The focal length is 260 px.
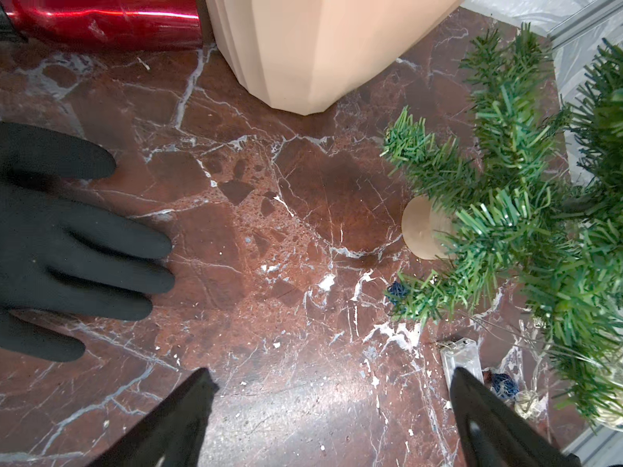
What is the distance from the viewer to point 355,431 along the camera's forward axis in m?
0.29

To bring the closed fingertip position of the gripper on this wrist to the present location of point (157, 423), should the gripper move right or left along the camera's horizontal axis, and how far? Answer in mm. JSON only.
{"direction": "left", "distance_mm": 47}

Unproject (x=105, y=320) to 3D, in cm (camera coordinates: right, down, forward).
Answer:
(-16.2, 6.4, 22.0)

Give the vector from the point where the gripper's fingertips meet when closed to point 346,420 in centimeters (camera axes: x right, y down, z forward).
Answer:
(3.1, 14.1, 18.8)

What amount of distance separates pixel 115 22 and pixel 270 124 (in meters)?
0.13

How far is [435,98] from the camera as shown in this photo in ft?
1.21

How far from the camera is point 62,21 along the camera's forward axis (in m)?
0.20

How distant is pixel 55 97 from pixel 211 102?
0.11 m

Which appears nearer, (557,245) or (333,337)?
(557,245)

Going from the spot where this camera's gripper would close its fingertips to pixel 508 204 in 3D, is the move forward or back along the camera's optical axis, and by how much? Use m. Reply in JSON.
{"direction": "forward", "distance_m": 0.054}

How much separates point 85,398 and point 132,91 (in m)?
0.23

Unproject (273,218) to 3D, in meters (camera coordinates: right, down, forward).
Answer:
(-0.038, -0.015, 0.273)

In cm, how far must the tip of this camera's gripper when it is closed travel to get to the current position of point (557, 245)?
15.8

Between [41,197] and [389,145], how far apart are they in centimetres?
24.5

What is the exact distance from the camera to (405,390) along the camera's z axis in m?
0.31

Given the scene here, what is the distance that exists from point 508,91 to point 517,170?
4.7 cm

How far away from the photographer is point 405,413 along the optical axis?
311mm

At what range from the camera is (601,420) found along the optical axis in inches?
6.14

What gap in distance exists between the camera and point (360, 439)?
0.29 meters

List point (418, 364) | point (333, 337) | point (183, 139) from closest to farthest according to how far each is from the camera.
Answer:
point (183, 139) < point (333, 337) < point (418, 364)

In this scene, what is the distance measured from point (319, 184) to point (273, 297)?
0.12 meters

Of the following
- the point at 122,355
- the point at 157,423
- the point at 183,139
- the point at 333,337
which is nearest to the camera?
the point at 157,423

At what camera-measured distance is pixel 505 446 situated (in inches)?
2.49

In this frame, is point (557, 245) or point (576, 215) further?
point (576, 215)

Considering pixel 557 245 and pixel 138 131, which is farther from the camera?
pixel 138 131

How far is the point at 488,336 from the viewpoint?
1.218 ft

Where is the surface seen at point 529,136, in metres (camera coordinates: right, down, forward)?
(0.131, -0.055, 0.147)
